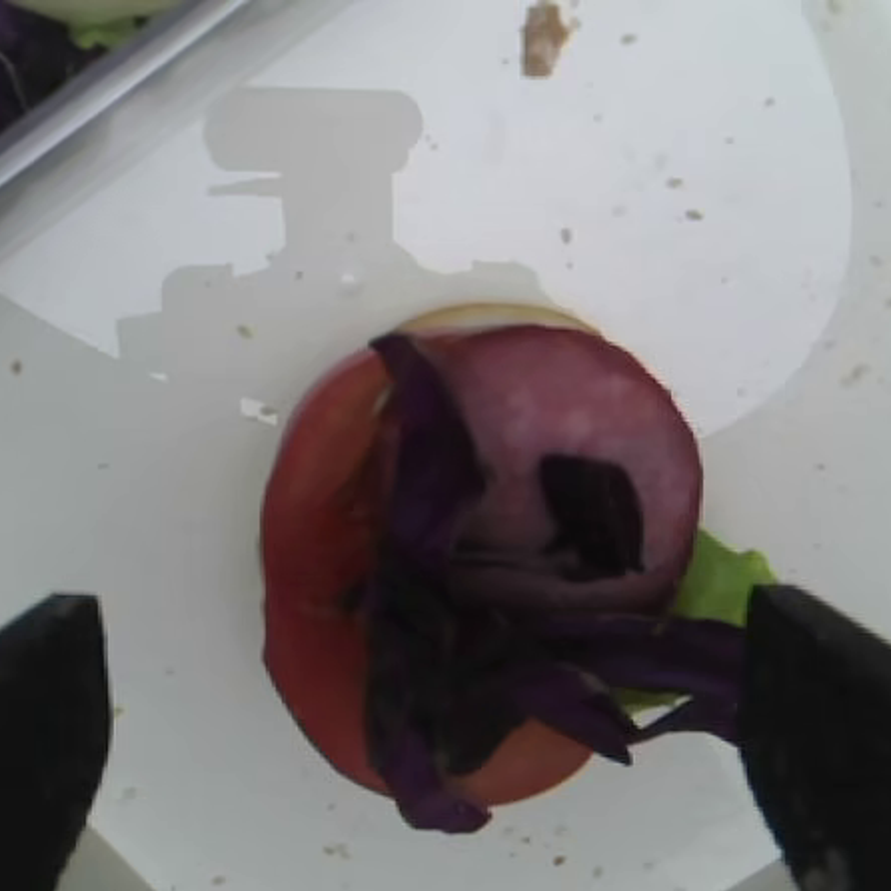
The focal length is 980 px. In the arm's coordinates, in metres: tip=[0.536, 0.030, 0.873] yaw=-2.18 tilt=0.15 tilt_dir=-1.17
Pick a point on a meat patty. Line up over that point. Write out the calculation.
Meat patty: at (578, 432)
Going straight down, the gripper lands at: (408, 564)
Offset right in the picture ≈ 0.029 m
Offset up in the picture ≈ 0.018 m
Picture right, in the arm's axes = (cos(yaw), sin(yaw)) = (cos(-2.18), sin(-2.18)) = (-0.572, -0.820)
Picture up, in the arm's axes = (-sin(yaw), cos(yaw)) = (0.820, -0.572)
Move = offset right · picture right + offset up · picture up = 0.029 · (-0.572, -0.820) + 0.018 · (0.820, -0.572) = (-0.002, -0.034) m
New position = tip + move = (0.536, 0.030) + (-0.002, -0.034) = (0.534, -0.004) m
Length of the move = √((-0.002)² + (-0.034)²) = 0.034 m
Lined up before the move (within 0.02 m)? 0.034 ≥ 0.02, so no
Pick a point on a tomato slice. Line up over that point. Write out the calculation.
Tomato slice: at (312, 600)
Going straight down, the gripper lands at: (408, 564)
Offset right in the picture ≈ -0.016 m
Offset up in the picture ≈ -0.016 m
Picture right, in the arm's axes = (cos(yaw), sin(yaw)) = (cos(-2.18), sin(-2.18)) = (-0.572, -0.820)
Picture up, in the arm's axes = (-sin(yaw), cos(yaw)) = (0.820, -0.572)
Move = offset right · picture right + offset up · picture up = -0.016 · (-0.572, -0.820) + (-0.016) · (0.820, -0.572) = (-0.004, 0.022) m
New position = tip + move = (0.536, 0.030) + (-0.004, 0.022) = (0.532, 0.052) m
Length of the move = √((-0.004)² + 0.022²) = 0.022 m
Lined up before the move (within 0.02 m)? 0.022 ≥ 0.02, so no
